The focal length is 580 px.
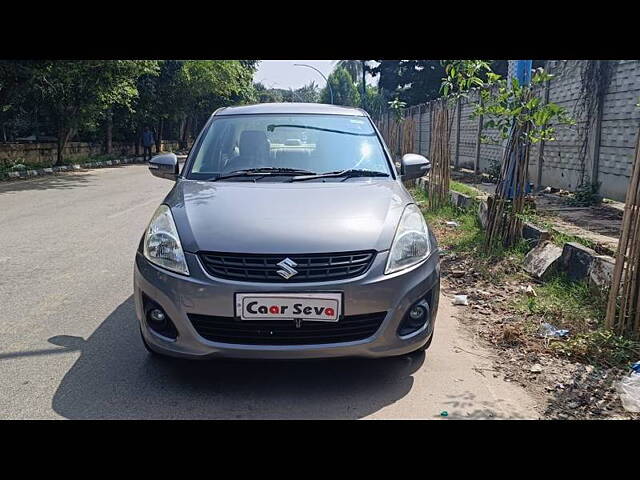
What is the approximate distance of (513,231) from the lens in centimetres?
631

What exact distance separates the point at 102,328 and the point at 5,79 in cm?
1575

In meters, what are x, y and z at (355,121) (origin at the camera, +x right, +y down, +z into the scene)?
(0.30, -1.01, 4.98)

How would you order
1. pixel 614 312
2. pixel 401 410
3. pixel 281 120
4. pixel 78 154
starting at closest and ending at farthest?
1. pixel 401 410
2. pixel 614 312
3. pixel 281 120
4. pixel 78 154

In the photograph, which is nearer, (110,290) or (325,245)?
(325,245)

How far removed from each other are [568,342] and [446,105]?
706cm

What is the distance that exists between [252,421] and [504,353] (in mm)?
1902

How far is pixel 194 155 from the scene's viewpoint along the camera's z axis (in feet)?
14.9

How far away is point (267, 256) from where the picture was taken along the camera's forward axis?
3.07m

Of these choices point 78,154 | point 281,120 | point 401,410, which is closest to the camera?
point 401,410

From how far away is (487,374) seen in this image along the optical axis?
3602 mm

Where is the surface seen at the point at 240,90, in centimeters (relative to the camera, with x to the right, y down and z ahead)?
(-555, -1044, 4069)

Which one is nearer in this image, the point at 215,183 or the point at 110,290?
the point at 215,183

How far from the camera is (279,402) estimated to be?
3133mm

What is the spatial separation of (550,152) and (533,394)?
8515mm

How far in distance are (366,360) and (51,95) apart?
19760 millimetres

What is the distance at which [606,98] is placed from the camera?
29.2ft

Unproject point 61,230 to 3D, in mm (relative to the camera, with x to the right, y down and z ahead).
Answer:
(-3716, -137, 8375)

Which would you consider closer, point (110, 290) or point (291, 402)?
point (291, 402)

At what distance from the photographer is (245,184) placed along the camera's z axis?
4008 mm

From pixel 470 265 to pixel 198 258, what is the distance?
383cm

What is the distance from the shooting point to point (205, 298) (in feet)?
10.0

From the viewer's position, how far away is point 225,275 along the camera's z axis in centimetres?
309
